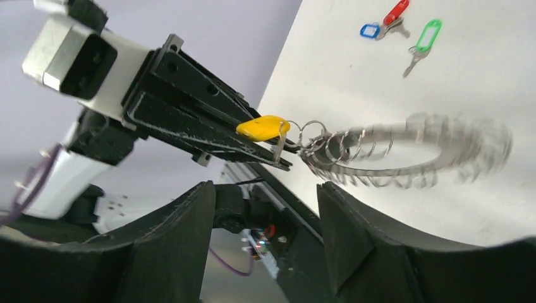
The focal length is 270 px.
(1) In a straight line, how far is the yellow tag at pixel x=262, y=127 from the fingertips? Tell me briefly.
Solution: Straight-line range from the fingertips to the yellow tag at pixel x=262, y=127: 63 mm.
